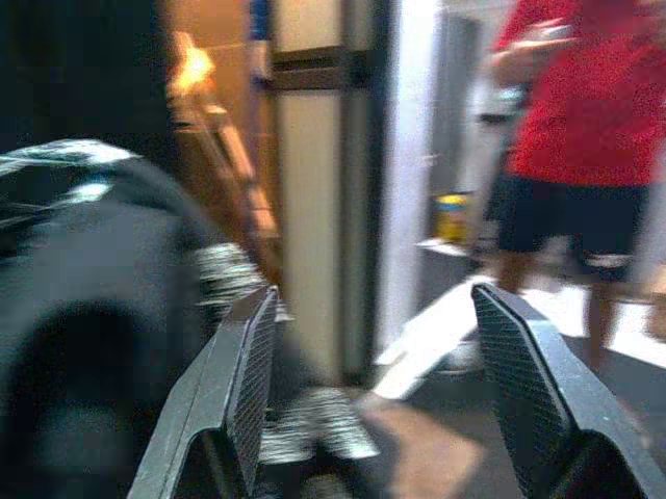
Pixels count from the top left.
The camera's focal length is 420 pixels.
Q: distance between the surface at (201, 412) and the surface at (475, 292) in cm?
7.4cm.
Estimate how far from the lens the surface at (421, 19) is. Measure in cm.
103.2cm.
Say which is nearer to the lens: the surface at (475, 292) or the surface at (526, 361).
The surface at (526, 361).
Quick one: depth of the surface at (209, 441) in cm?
6.7cm.
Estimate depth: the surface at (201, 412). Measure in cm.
7.0cm.
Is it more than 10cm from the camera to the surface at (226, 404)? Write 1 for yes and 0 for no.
0
